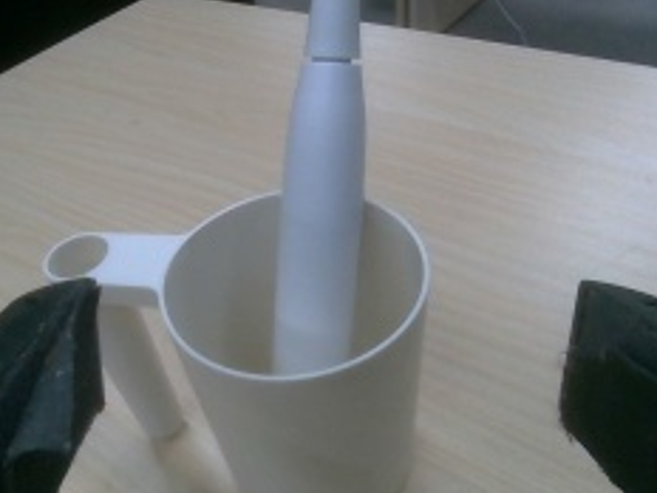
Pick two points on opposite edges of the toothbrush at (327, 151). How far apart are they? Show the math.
True span ~ 2.1 cm
Edges: (288, 148), (364, 155)
Span in pixels = sqrt((364 - 288)**2 + (155 - 148)**2) = 76 px
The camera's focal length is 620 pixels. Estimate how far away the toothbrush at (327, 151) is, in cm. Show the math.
Distance = focal length * true span / span in pixels = 620 * 2.1 / 76 = 17.1 cm
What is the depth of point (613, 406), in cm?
8.6
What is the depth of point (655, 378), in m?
0.077
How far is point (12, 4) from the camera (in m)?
0.687
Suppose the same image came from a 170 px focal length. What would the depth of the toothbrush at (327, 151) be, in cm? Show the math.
Distance = focal length * true span / span in pixels = 170 * 2.1 / 76 = 4.7 cm
